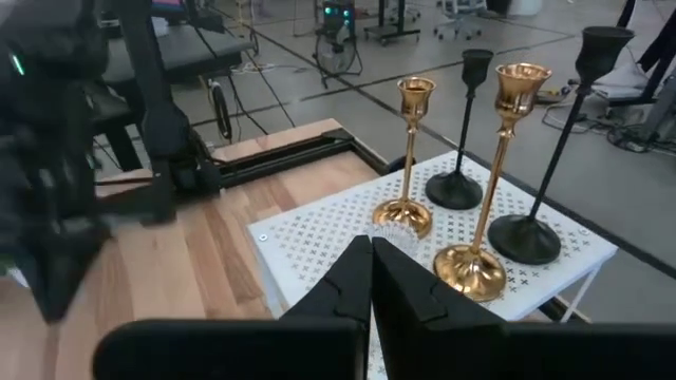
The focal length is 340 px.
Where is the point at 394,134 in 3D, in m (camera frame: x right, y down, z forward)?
(0.438, -0.455, 2.722)

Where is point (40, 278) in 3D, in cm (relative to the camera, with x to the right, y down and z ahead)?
(-23.8, 6.8, 27.2)

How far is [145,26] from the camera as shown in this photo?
522 millimetres

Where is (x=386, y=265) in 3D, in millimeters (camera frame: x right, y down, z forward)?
(11, 18, 83)

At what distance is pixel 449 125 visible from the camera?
9.170 ft

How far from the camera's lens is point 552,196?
2.009m

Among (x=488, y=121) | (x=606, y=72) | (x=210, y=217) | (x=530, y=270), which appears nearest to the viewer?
(x=606, y=72)

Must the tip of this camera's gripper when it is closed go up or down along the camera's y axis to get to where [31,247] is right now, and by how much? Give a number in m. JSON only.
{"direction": "down", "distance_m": 0.025}

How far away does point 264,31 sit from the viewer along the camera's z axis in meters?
4.844

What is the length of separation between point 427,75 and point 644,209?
8.001 ft

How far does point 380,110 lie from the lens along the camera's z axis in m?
3.092

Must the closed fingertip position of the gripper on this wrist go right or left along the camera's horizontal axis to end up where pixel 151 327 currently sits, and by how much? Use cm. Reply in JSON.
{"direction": "left", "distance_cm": 3.0}

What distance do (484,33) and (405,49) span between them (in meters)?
1.200

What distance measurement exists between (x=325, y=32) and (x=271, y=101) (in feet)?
4.589

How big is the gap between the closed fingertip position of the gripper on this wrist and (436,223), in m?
0.297

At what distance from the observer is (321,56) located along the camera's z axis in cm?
409.0

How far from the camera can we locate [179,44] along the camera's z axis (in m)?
1.100

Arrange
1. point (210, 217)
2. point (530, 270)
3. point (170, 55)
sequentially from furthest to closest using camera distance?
point (170, 55), point (210, 217), point (530, 270)

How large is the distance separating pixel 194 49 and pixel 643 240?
2.176m

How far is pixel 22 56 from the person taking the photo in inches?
10.59

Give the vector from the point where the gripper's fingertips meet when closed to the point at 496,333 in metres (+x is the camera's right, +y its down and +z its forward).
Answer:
(0.007, -0.003, -0.071)

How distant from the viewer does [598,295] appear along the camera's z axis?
144.9 cm

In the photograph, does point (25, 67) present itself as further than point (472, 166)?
No

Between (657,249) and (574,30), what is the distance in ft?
12.665

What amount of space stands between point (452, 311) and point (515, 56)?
4.643 meters

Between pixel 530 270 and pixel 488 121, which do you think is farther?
pixel 488 121
